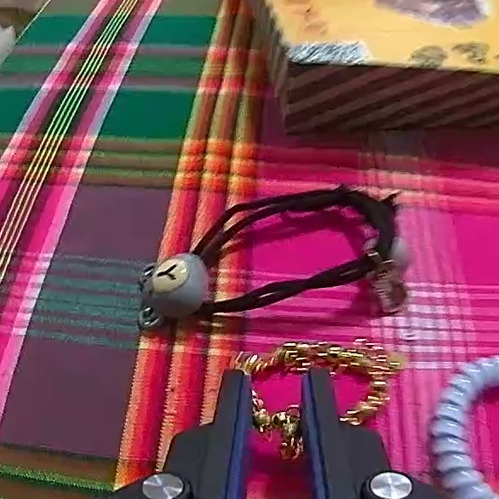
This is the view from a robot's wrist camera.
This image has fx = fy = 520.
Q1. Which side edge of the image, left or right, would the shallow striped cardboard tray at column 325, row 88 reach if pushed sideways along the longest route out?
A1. left

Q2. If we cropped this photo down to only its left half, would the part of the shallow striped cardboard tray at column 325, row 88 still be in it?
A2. no

